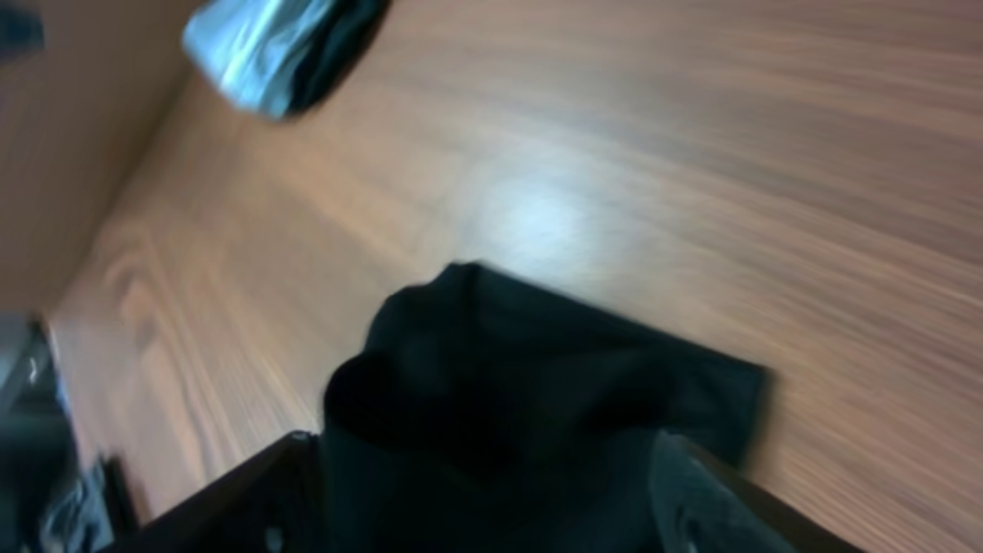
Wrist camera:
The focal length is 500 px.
Question: Identify whether the black fabric at column 510, row 392 is left or right of the gripper in the image.
Answer: Right

Question: how much further forward from the jaw tips to the black fabric at column 510, row 392
No need to be exact.
Answer: 16 centimetres

